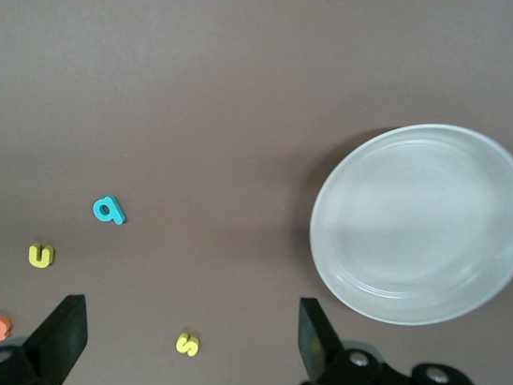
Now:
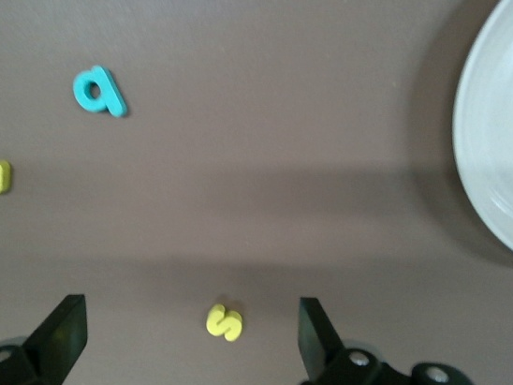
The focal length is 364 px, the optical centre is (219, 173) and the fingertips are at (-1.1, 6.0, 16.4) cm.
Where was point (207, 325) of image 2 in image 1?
[176, 346]
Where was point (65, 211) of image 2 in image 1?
[87, 276]
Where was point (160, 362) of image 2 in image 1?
[147, 369]
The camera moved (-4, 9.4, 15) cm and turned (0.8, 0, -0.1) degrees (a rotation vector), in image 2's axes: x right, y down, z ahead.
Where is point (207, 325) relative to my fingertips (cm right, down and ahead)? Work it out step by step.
Match in image 1: (176, 346)
Lens distortion: small
Without the rotation = (176, 346) rotated by (-0.8, 0, 0.1) degrees = (175, 352)
Disparity in x = 175 - 207 = -32 px
Pixels from centre = 175 - 219 = -44 px
Depth = (focal length · move right - pixels from centre · move ahead) / disparity = (364 · (-4) - (-44) · 15) / (-32) = (-1456 - (-660)) / (-32) = -796 / (-32) = 24.9 cm
Right of the camera = (x - centre x) · depth / focal length = (207 - 219) · 24.9 / 364 = -0.8 cm
Down from the camera = (y - centre y) · depth / focal length = (325 - 173) · 24.9 / 364 = 10.4 cm
From the fingertips = (right, down, depth) - fingertips = (-0.8, 10.4, 24.9) - (-1.1, 6.0, 16.4) = (0.3, 4.4, 8.5) cm
If I closed now, would that point be between the fingertips? no
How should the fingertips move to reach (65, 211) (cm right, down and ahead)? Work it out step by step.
Match in image 1: (87, 276)
Lens distortion: small
Without the rotation = (87, 276) rotated by (-0.8, 0, 0.1) degrees = (86, 281)
Disparity in y = 281 - 211 = 70 px
Pixels from centre = 281 - 173 = 108 px
Depth = (focal length · move down - pixels from centre · move ahead) / disparity = (364 · 9.4 - 108 · 15) / 70 = (3421.6 - 1620) / 70 = 1801.6 / 70 = 25.7 cm
Right of the camera = (x - centre x) · depth / focal length = (65 - 219) · 25.7 / 364 = -10.9 cm
Down from the camera = (y - centre y) · depth / focal length = (211 - 173) · 25.7 / 364 = 2.7 cm
From the fingertips = (right, down, depth) - fingertips = (-10.9, 2.7, 25.7) - (-1.1, 6.0, 16.4) = (-9.8, -3.3, 9.3) cm
If I closed now, would that point be between the fingertips? no
